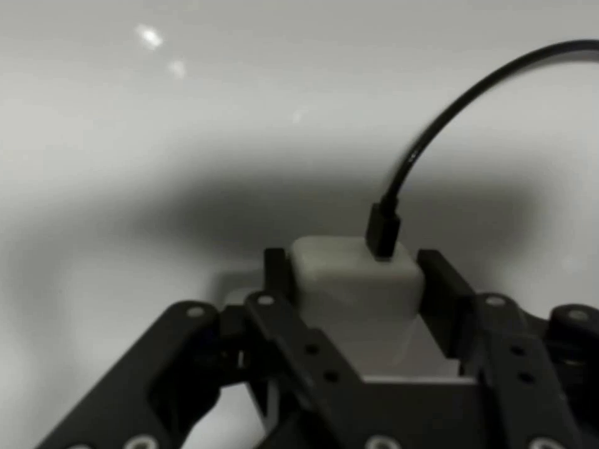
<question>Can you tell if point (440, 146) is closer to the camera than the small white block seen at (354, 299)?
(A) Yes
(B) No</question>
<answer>(B) No</answer>
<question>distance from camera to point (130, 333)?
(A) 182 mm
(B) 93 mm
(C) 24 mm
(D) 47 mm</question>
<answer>(A) 182 mm</answer>
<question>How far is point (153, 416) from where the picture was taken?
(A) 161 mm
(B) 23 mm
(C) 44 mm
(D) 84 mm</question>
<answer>(D) 84 mm</answer>
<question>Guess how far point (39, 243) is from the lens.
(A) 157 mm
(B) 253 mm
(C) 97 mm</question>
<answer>(A) 157 mm</answer>
